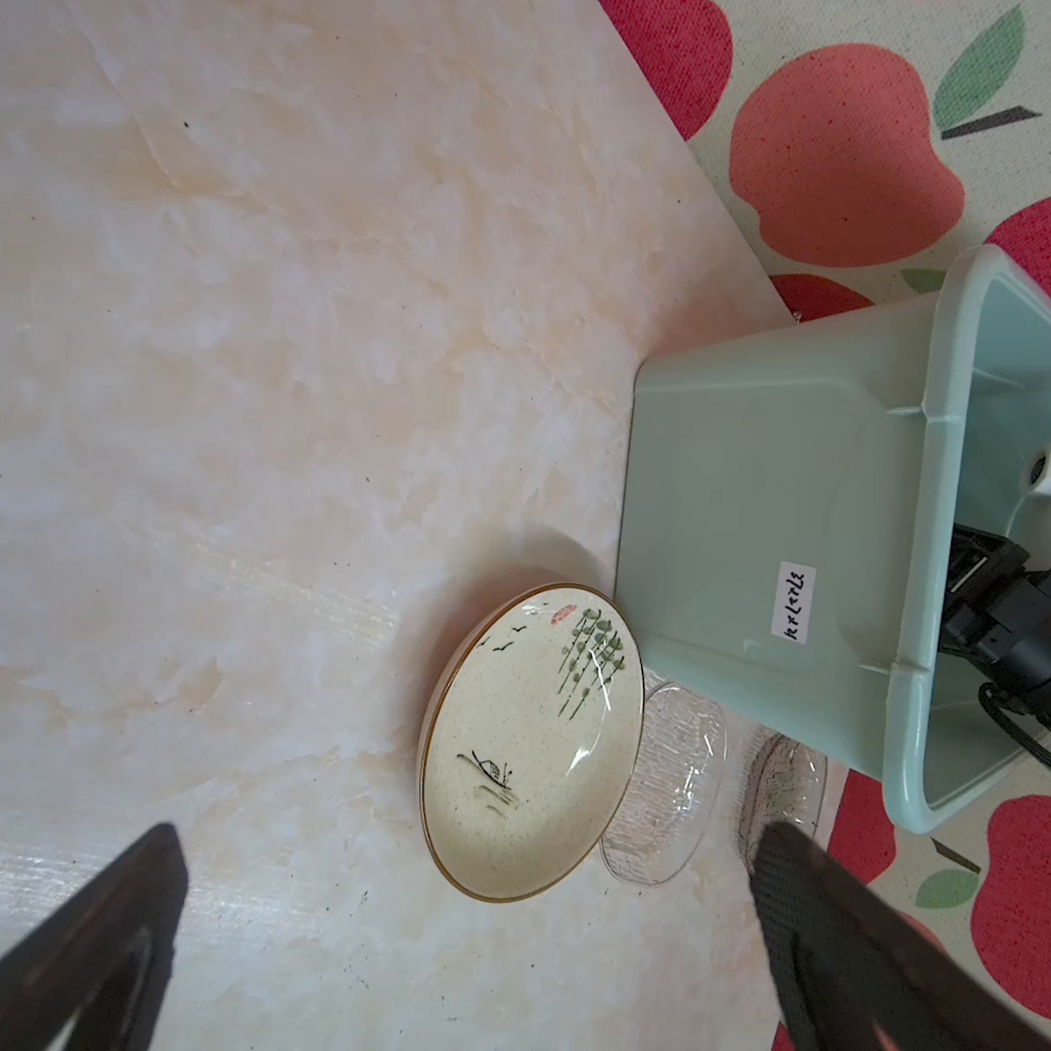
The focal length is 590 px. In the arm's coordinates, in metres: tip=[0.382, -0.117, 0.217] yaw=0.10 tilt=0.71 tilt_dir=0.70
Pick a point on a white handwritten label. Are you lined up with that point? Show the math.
White handwritten label: pixel (792, 615)
Where the gripper would land if lowered vertically: (195, 604)
Error right in the picture ≈ 0.265 m
Error up in the picture ≈ -0.018 m
Picture right, in the arm's axes = (cos(yaw), sin(yaw)) = (cos(0.10), sin(0.10)) = (0.995, 0.100)
Picture up, in the arm's axes = (-sin(yaw), cos(yaw)) = (-0.100, 0.995)
Move = error right × picture right + error up × picture up = 0.265 × (0.995, 0.100) + (-0.018) × (-0.100, 0.995) = (0.265, 0.009) m
Goal = tip + move = (0.382, -0.117) + (0.265, 0.009) = (0.647, -0.108) m
Length of the move = √(0.265² + 0.009²) = 0.265 m
Lined up (within 0.02 m)? 0.265 ≥ 0.02, so no
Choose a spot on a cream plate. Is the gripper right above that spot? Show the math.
Cream plate: pixel (534, 713)
Where the gripper would land if lowered vertically: (195, 604)
Error right in the picture ≈ 0.198 m
Error up in the picture ≈ -0.093 m
Picture right, in the arm's axes = (cos(yaw), sin(yaw)) = (cos(0.10), sin(0.10)) = (0.995, 0.100)
Picture up, in the arm's axes = (-sin(yaw), cos(yaw)) = (-0.100, 0.995)
Move = error right × picture right + error up × picture up = 0.198 × (0.995, 0.100) + (-0.093) × (-0.100, 0.995) = (0.206, -0.073) m
Goal = tip + move = (0.382, -0.117) + (0.206, -0.073) = (0.588, -0.190) m
Length of the move = √(0.206² + (-0.073)²) = 0.219 m
Lined up (within 0.02 m)? 0.219 ≥ 0.02, so no
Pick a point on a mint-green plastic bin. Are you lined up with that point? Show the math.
Mint-green plastic bin: pixel (821, 440)
Where the gripper would land if lowered vertically: (195, 604)
Error right in the picture ≈ 0.270 m
Error up in the picture ≈ 0.068 m
Picture right, in the arm's axes = (cos(yaw), sin(yaw)) = (cos(0.10), sin(0.10)) = (0.995, 0.100)
Picture up, in the arm's axes = (-sin(yaw), cos(yaw)) = (-0.100, 0.995)
Move = error right × picture right + error up × picture up = 0.270 × (0.995, 0.100) + 0.068 × (-0.100, 0.995) = (0.262, 0.095) m
Goal = tip + move = (0.382, -0.117) + (0.262, 0.095) = (0.644, -0.022) m
Length of the move = √(0.262² + 0.095²) = 0.279 m
Lined up (within 0.02 m)? 0.279 ≥ 0.02, so no
